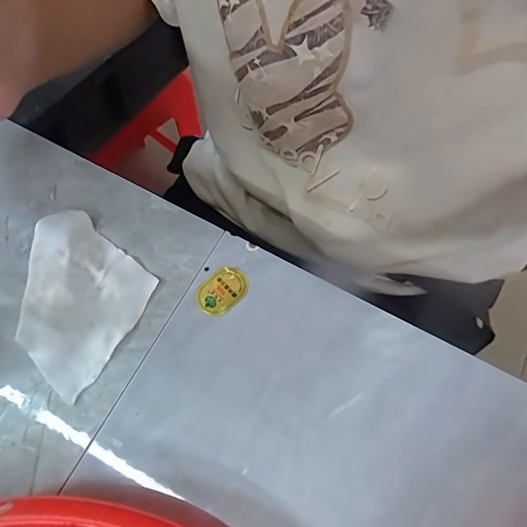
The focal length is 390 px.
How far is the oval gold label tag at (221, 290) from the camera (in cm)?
19.2
